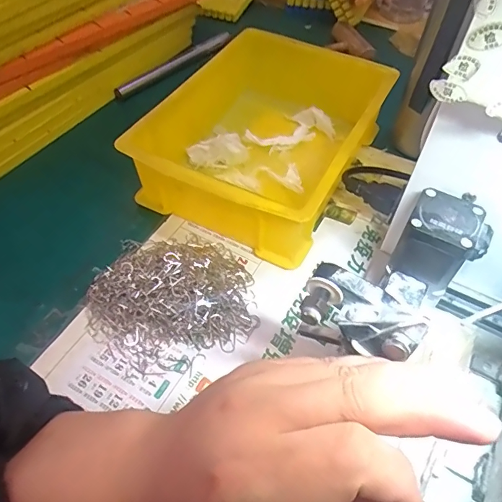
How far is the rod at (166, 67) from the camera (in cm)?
56.1
